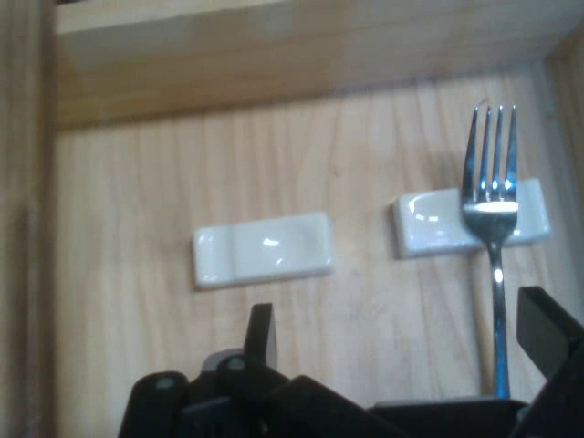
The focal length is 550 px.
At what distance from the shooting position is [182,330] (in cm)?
30.2

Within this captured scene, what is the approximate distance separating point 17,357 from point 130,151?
158 mm

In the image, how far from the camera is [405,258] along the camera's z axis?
0.984 feet

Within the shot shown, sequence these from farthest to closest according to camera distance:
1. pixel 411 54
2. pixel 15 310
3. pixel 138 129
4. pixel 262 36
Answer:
pixel 138 129 → pixel 411 54 → pixel 262 36 → pixel 15 310

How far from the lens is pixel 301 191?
314 mm

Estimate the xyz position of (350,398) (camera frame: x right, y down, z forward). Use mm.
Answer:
(30, 93, 287)

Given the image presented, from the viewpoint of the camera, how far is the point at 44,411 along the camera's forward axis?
19.7cm

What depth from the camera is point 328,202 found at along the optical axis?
1.020ft

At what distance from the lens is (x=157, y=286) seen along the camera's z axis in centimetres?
30.9

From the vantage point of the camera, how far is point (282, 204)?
1.026ft

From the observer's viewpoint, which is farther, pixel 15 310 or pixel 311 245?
pixel 311 245

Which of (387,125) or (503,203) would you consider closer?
(503,203)

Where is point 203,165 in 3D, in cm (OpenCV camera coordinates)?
(-5.2, -3.1, 32.2)

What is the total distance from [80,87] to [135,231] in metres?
0.083

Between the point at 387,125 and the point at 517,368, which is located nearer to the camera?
the point at 517,368

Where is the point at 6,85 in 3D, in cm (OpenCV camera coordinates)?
(-11.5, -5.4, 22.4)

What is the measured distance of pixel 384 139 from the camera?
0.316 m

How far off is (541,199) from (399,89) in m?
0.099

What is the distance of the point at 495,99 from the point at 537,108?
0.076 ft

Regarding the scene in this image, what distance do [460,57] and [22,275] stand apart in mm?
242

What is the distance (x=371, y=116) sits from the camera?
0.320 m

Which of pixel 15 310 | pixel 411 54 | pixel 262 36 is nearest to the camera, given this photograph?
pixel 15 310

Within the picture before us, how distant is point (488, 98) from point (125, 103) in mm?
207
